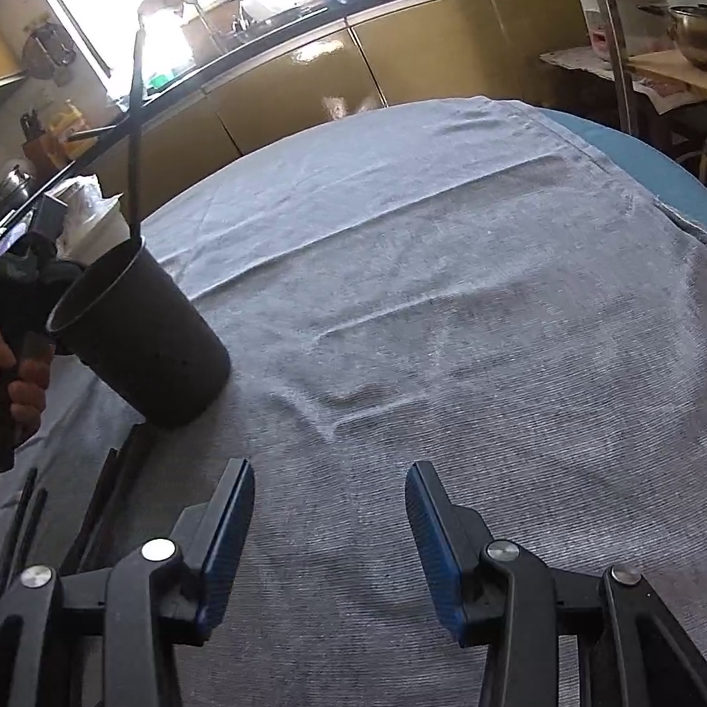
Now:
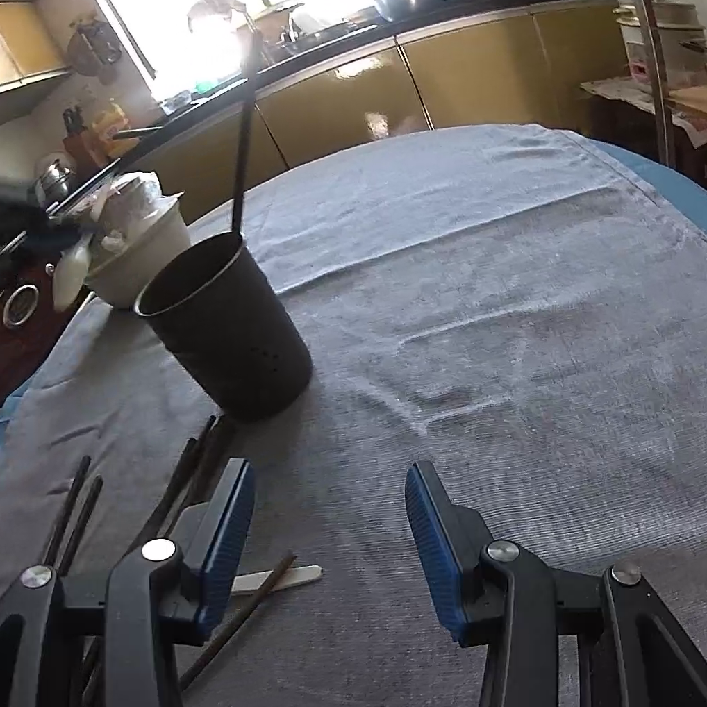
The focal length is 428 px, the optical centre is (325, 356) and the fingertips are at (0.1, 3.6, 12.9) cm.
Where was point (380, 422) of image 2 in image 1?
[289, 426]
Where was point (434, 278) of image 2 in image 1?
[359, 265]
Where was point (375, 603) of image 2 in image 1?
[276, 621]
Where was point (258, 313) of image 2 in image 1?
[168, 317]
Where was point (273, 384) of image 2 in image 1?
[187, 389]
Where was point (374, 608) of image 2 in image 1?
[275, 626]
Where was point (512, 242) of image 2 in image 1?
[442, 221]
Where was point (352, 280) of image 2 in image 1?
[278, 272]
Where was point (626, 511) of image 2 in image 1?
[553, 526]
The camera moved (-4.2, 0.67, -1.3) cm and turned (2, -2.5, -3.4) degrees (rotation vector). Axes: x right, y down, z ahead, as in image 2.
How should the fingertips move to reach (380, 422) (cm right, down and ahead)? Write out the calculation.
Match in image 1: (289, 426)
Lens distortion: small
Without the rotation = (289, 426) rotated by (-2, 2.5, 3.4) degrees = (303, 439)
Disparity in x = 303 − 380 = -77 px
Pixels from centre = 303 − 325 = -22 px
Depth = (focal length × move right − pixels from centre × move ahead) / disparity = (428 × (-4.2) − (-22) × (-1.3)) / (-77) = (-1797.6 − 28.6) / (-77) = -1826.2 / (-77) = 23.7 cm
Right of the camera = (x − centre x) × depth / focal length = (380 − 325) × 23.7 / 428 = 3.0 cm
Down from the camera = (y − centre y) × depth / focal length = (422 − 356) × 23.7 / 428 = 3.7 cm
From the fingertips = (right, down, depth) − fingertips = (3.0, 3.7, 23.7) − (0.1, 3.6, 12.9) = (2.9, 0.1, 10.8) cm
Between the fingers? no
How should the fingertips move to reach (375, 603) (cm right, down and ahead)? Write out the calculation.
Match in image 1: (276, 621)
Lens distortion: too large to triangulate
Estimated depth ≈ 16.4 cm
Right of the camera ≈ 2.2 cm
Down from the camera ≈ 10.8 cm
From the fingertips = (right, down, depth) − fingertips = (2.2, 10.8, 16.4) − (0.1, 3.6, 12.9) = (2.1, 7.2, 3.5) cm
Between the fingers? no
